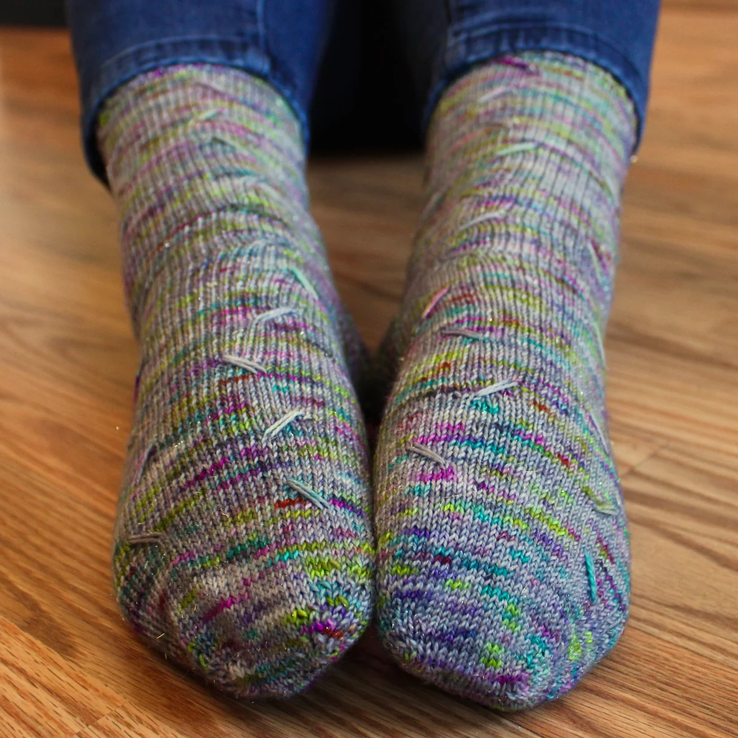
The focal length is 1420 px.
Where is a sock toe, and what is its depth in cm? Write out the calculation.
Pixel: (251, 595)
Endpoints: (118, 598), (370, 593)
Size in the image = √((370 - 118)² + (598 - 593)²) = 252 px
Physical size ≈ 9.3 cm
Depth = focal length · physical size / size in the image = 1420 · 9.3 / 252 = 52.4 cm
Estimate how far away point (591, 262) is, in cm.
68.4
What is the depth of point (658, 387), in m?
0.74
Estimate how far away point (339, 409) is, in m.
0.59
